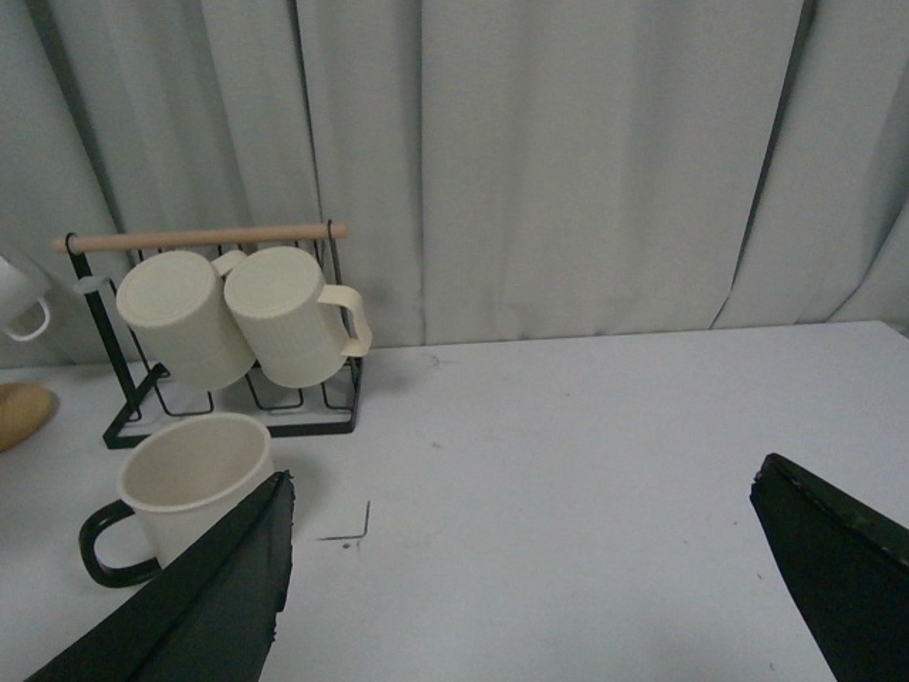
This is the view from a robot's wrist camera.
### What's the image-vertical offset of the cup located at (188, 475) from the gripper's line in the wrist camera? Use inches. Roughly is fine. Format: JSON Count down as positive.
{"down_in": 8}

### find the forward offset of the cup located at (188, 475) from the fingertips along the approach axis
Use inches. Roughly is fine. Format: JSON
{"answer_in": 9}

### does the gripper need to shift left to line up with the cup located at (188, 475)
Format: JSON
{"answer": true}

